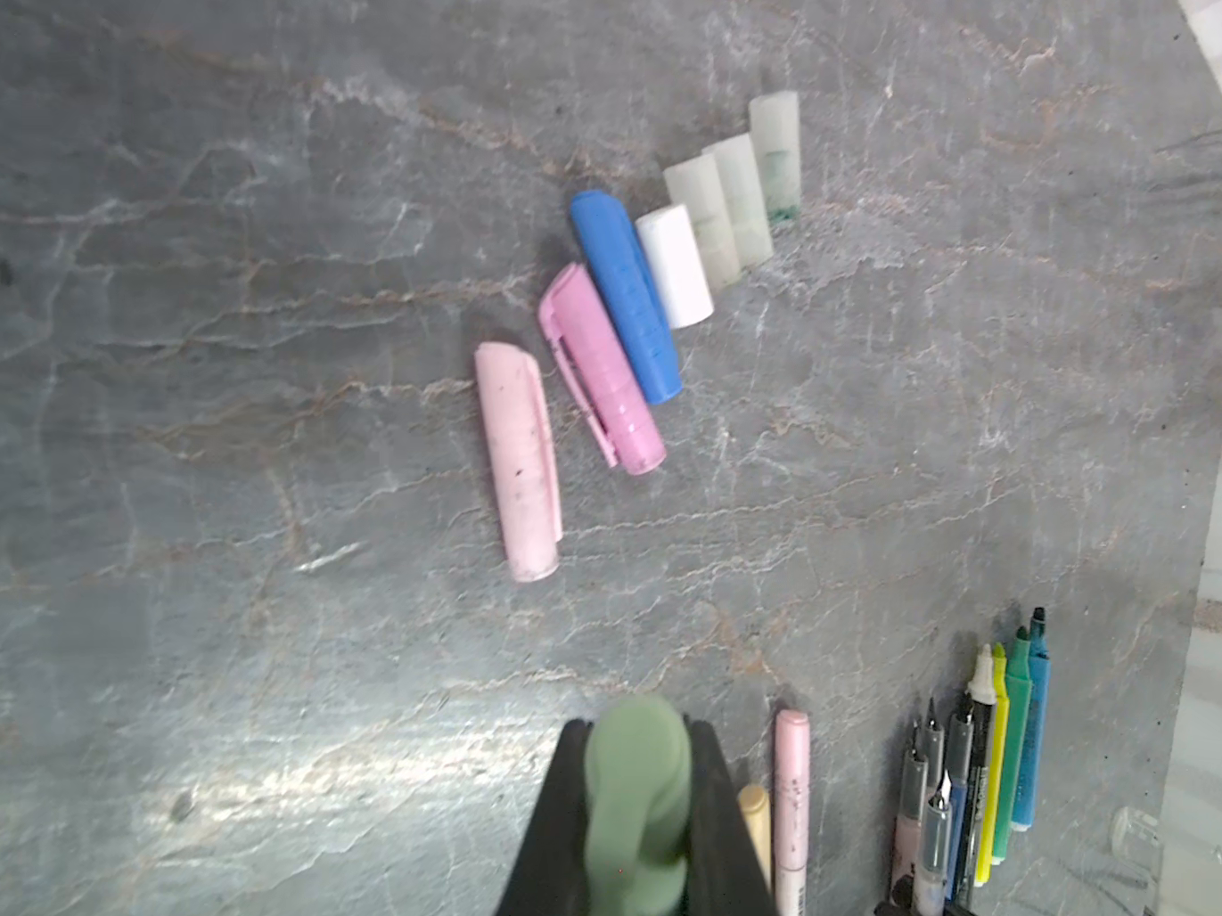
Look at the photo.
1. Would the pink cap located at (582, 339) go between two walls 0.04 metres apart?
Yes
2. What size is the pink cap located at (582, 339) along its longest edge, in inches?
2.2 inches
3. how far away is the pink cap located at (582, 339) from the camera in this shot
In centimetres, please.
15.9 centimetres
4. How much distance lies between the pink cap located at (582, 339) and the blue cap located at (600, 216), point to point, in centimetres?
3.0 centimetres
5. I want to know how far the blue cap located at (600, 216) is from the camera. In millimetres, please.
157 millimetres
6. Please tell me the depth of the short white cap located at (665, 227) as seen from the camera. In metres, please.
0.167 metres
